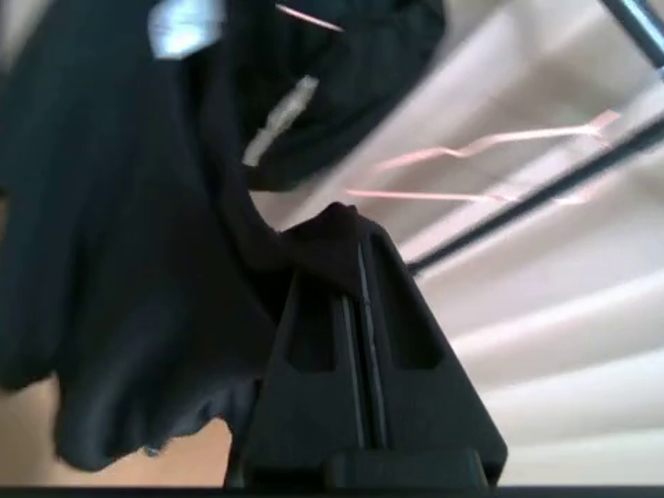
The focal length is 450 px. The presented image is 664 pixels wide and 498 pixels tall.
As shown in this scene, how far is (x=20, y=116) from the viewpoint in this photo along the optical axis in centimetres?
46.9

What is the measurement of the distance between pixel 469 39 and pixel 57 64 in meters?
0.504

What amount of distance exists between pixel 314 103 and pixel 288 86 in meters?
0.083

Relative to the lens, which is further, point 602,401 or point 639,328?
point 602,401

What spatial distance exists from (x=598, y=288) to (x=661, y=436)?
1.218 ft

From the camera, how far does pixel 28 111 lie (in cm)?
46.1

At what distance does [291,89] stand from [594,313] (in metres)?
0.635

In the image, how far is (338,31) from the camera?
0.529 meters

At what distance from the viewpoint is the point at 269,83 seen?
1.637 ft

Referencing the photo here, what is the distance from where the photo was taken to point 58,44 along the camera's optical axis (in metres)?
0.414

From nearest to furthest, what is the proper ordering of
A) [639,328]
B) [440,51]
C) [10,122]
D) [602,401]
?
[10,122] < [440,51] < [639,328] < [602,401]

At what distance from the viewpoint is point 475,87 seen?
2.248 feet

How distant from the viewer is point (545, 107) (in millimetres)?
659

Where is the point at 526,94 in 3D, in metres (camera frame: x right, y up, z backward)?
(0.287, 0.228, -0.677)

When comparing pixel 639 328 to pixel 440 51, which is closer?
pixel 440 51

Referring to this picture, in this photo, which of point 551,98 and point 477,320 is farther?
point 477,320

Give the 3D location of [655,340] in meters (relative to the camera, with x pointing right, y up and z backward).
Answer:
(0.532, -0.152, -0.759)

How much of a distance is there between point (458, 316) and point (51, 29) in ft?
2.674

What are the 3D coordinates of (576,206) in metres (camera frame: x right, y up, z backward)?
(0.396, 0.068, -0.746)

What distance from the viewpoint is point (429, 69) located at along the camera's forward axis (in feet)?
2.171

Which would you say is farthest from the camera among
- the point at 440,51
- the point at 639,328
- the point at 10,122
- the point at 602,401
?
the point at 602,401

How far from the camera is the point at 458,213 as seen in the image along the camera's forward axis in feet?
2.522

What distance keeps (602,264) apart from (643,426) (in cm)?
38.3
